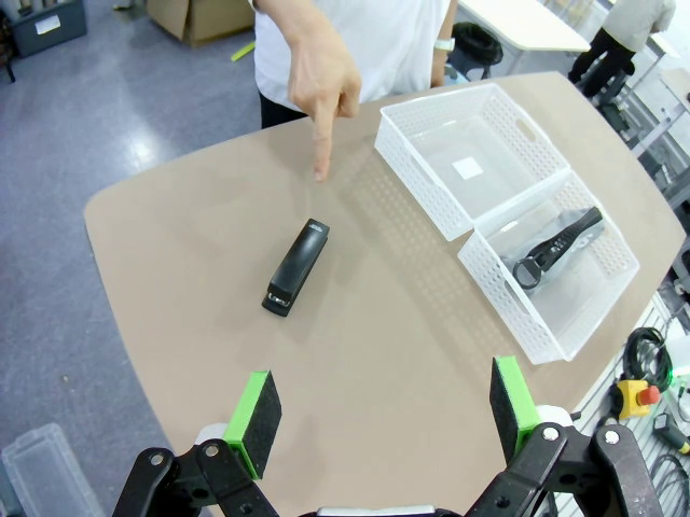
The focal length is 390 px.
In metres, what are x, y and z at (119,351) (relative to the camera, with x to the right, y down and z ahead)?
(-0.771, 0.296, 1.156)

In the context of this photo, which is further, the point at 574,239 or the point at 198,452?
the point at 574,239

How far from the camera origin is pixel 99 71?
1.704m

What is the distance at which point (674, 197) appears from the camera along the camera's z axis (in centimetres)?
178.2

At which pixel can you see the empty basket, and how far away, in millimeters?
(410, 172), 546 millimeters

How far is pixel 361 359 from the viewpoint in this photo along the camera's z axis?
1.464 ft

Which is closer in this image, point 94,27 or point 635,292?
point 635,292

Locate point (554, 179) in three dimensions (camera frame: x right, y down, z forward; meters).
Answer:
(0.344, -0.141, 0.571)

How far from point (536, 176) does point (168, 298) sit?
2.093ft

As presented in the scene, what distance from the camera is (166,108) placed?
1.676m

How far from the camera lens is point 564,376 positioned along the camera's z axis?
0.499 metres

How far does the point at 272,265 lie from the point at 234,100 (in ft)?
5.304

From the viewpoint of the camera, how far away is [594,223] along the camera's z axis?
1.710 ft

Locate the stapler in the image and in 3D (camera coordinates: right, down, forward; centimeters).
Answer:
[297, 267], at (-5.3, 0.3, 42.1)

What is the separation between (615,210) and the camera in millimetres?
703

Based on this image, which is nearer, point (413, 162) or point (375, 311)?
point (375, 311)

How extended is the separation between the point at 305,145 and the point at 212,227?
192 mm

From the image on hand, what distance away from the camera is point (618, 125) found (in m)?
2.601

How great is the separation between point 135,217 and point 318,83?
283 mm
